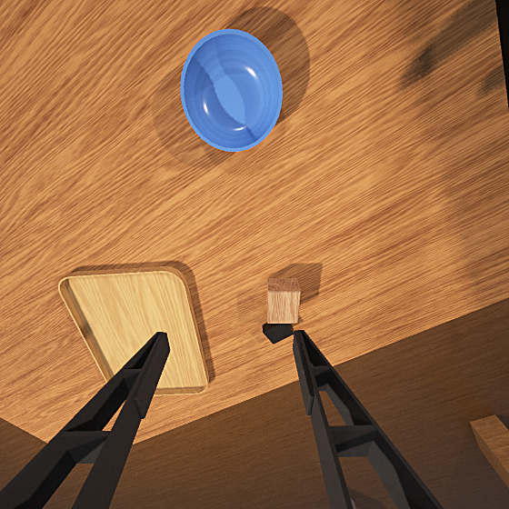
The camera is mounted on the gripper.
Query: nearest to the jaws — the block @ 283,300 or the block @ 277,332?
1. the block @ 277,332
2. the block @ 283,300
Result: 2
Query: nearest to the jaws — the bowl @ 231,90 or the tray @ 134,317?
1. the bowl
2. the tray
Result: 1
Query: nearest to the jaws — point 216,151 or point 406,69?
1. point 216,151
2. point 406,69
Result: 1
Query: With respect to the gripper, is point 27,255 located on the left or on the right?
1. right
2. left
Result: 2
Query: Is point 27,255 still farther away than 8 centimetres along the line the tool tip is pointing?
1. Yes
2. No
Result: 1
